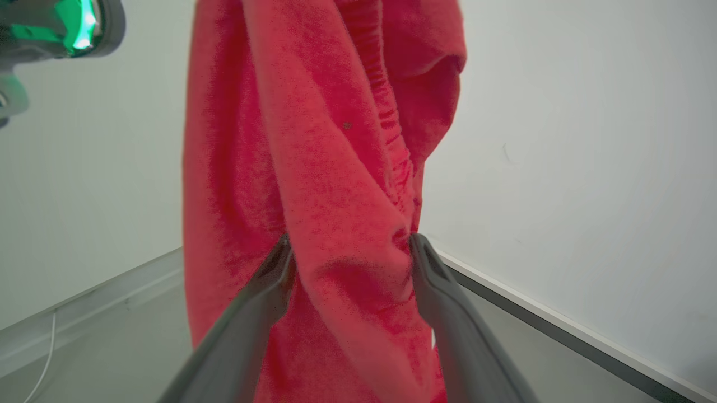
camera-nearest of point (432,183) and point (540,151): Point (540,151)
point (462,130) distance from point (596,198): 26.3 cm
depth order point (462,130) vs point (596,198) - farther: Point (462,130)
